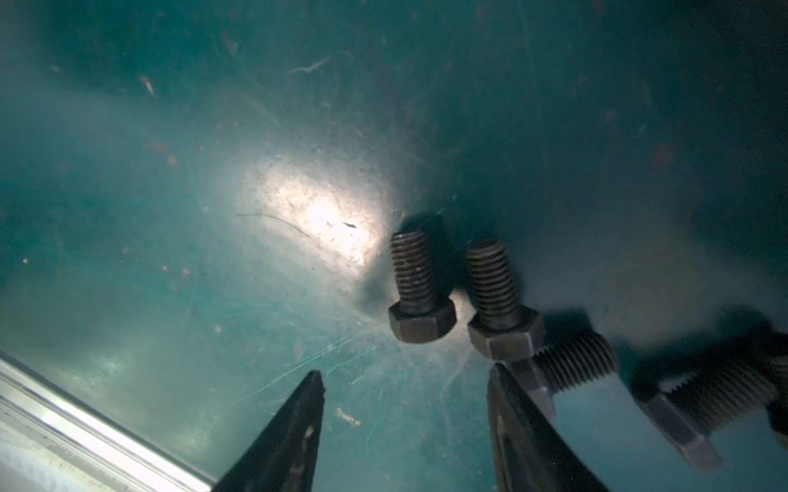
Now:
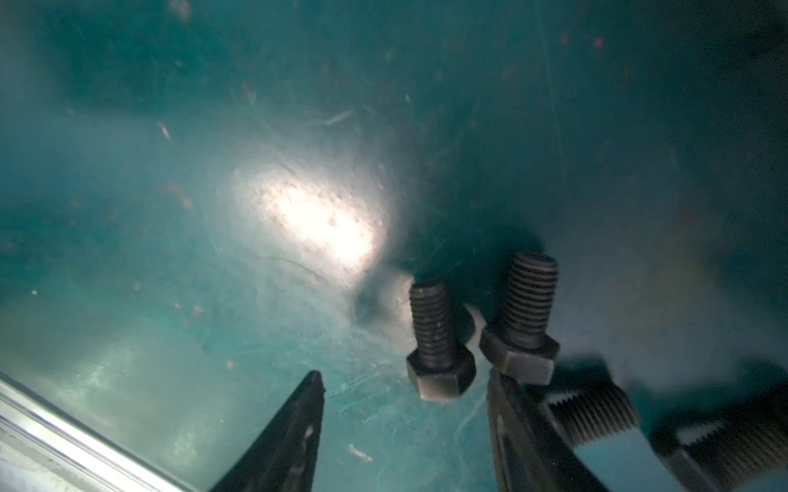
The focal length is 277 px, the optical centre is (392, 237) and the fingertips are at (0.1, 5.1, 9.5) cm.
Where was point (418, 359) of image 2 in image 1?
[399, 306]
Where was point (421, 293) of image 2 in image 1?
[401, 238]
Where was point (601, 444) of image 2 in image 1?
[581, 389]
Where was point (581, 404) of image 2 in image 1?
[563, 352]
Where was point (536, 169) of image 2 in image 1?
[512, 110]
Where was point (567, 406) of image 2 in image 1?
[549, 355]
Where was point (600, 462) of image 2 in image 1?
[579, 406]
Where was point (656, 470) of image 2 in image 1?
[635, 415]
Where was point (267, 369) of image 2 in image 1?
[255, 332]
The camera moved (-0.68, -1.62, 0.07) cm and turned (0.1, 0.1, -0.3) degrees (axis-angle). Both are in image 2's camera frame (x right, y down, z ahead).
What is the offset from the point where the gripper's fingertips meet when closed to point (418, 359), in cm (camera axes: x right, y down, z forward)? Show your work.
Same point in image 1: (399, 306)
Lens distortion: small
Without the rotation = (399, 306) rotated by (-0.1, -0.1, 0.3) degrees = (398, 307)
Parallax in y = 307 - 359 = -52 px
Pixels from centre = 307 - 237 = 70 px
Depth = (focal length × move down - pixels from centre × move ahead) / parallax = (277 × (-1.62) - 70 × 0.07) / (-52) = (-448.74 - 4.9) / (-52) = -453.64 / (-52) = 8.7 cm
Right of the camera ≈ 0.8 cm
Down from the camera ≈ 3.6 cm
From the fingertips = (right, down, depth) - fingertips = (0.8, 3.6, 8.7) - (0.1, 5.1, 9.5) = (0.7, -1.5, -0.8) cm
Is that point where the fingertips would close? maybe
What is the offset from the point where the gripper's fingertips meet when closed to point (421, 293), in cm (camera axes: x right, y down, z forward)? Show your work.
Same point in image 1: (401, 238)
Lens distortion: small
Without the rotation = (401, 238) rotated by (-0.1, -0.1, 0.3) degrees = (401, 239)
Parallax in y = 239 - 293 = -54 px
Pixels from centre = 239 - 237 = 2 px
Depth = (focal length × move down - pixels from centre × move ahead) / parallax = (277 × (-1.62) - 2 × 0.07) / (-54) = (-448.74 - 0.14) / (-54) = -448.88 / (-54) = 8.3 cm
Right of the camera = (x - centre x) × depth / focal length = (421 - 392) × 8.3 / 277 = 0.9 cm
Down from the camera = (y - centre y) × depth / focal length = (293 - 237) × 8.3 / 277 = 1.7 cm
From the fingertips = (right, down, depth) - fingertips = (0.9, 1.7, 8.3) - (0.1, 5.1, 9.5) = (0.8, -3.4, -1.2) cm
Is that point where the fingertips would close? no
